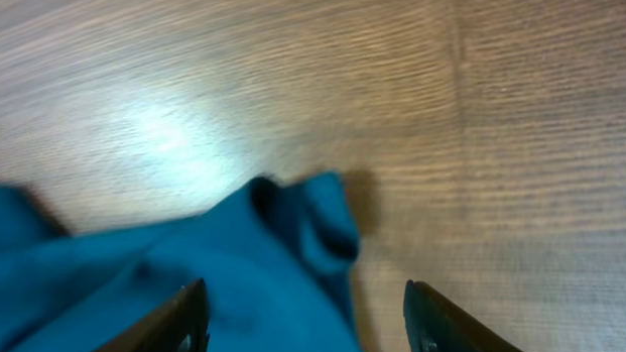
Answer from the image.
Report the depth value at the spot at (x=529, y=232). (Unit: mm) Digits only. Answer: 127
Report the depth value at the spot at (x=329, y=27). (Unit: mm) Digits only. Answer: 145
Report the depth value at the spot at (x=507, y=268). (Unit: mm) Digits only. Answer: 131
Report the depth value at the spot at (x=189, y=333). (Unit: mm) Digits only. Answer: 79
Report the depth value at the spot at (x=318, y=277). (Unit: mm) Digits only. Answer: 145
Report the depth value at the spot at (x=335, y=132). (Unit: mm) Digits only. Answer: 148
